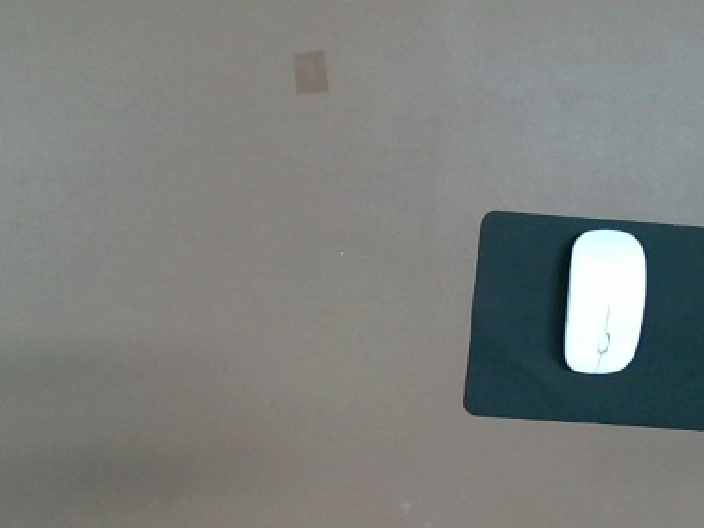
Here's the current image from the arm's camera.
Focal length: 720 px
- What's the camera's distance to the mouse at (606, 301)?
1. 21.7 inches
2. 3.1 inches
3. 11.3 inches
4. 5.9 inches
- 1.
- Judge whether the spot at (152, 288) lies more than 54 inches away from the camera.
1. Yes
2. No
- 2.
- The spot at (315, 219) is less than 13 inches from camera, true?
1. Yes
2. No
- 2.
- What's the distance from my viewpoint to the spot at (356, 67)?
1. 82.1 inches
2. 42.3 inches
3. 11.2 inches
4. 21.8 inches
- 4.
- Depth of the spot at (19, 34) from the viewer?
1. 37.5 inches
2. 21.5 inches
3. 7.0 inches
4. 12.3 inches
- 2.
